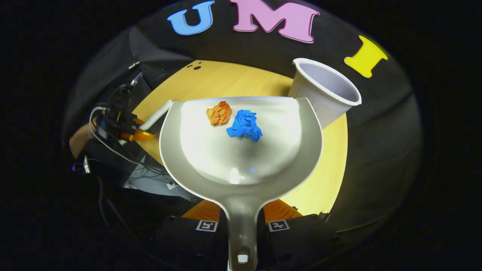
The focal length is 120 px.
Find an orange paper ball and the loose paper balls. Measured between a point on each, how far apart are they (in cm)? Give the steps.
Orange paper ball: pixel (219, 113), depth ≈ 16.1 cm
Loose paper balls: pixel (244, 125), depth ≈ 15.7 cm
Offset in the image plane ≈ 4.0 cm
Depth offset = 16.1 − 15.7 = 0.4 cm
Distance = √(offset in the image plane² + depth offset²) = √(4.0² + 0.4²) = 4.0 cm
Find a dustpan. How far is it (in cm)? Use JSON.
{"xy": [241, 150], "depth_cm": 15.3}
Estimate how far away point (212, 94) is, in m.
0.318
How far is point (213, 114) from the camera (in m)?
0.160
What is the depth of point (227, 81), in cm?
33.9
